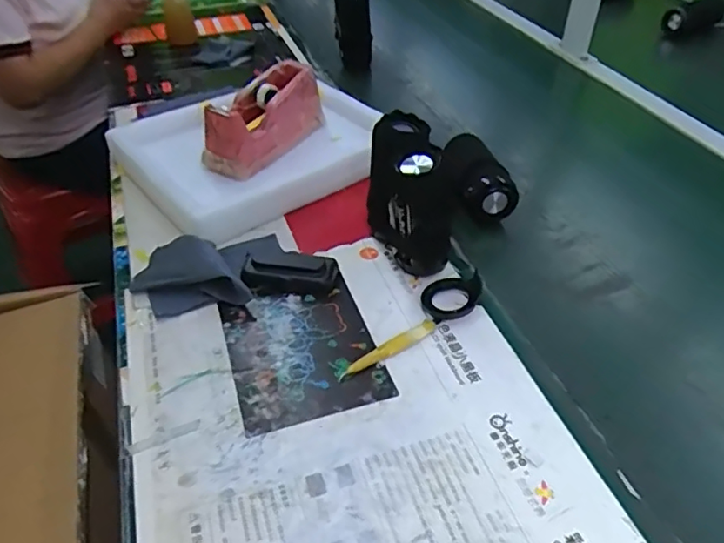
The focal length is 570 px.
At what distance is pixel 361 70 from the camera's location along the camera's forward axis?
1.175 metres

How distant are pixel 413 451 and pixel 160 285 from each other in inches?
13.44

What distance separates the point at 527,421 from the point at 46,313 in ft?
1.899

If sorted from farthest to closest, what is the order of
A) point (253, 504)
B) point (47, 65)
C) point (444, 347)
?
point (47, 65) → point (444, 347) → point (253, 504)

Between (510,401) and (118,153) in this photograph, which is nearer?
(510,401)

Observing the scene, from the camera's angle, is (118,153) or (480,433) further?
(118,153)

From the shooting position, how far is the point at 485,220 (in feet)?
2.471

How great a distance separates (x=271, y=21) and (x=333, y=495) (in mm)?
1153

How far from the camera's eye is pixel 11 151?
52.55 inches

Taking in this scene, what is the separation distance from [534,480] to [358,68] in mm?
923

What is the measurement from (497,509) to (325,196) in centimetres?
47.4

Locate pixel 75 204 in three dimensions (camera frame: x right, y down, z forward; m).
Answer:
(-0.730, -0.172, 1.456)

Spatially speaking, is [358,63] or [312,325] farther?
[358,63]

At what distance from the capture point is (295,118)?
849 millimetres

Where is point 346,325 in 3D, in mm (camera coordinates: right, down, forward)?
(-16, 58, 607)

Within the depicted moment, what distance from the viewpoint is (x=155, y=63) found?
1237 mm

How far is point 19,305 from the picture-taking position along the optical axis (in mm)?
720

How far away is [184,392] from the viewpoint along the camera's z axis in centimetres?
54.6

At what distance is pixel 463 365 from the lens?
57.0 cm

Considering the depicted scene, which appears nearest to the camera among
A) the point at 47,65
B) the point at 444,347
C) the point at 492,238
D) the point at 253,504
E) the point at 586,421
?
the point at 253,504

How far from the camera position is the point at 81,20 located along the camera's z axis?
48.72 inches

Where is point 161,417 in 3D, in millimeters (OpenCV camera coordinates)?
(-185, 135, 529)

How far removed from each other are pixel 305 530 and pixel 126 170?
605mm
